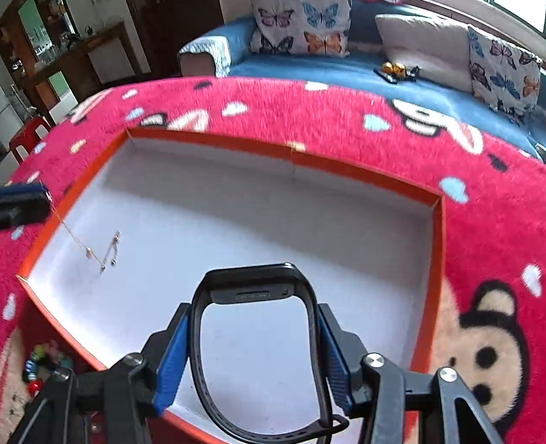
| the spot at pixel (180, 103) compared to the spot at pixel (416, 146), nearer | The spot at pixel (416, 146). |
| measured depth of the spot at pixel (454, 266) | 16 centimetres. |
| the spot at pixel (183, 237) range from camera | 18 centimetres. |
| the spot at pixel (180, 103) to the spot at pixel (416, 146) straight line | 30 centimetres. |
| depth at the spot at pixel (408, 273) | 16 centimetres. |
